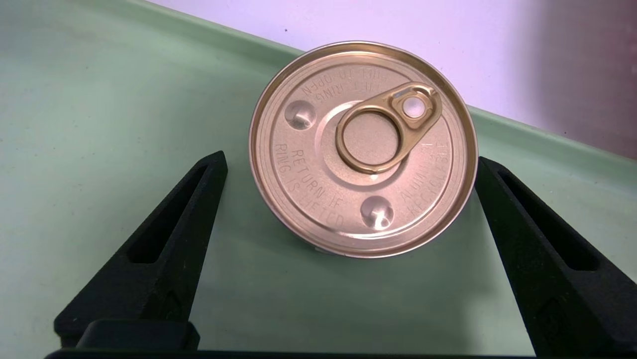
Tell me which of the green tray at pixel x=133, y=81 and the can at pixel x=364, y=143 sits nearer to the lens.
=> can
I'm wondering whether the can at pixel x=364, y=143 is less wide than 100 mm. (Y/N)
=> Y
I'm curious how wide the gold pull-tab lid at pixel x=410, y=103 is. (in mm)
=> 20
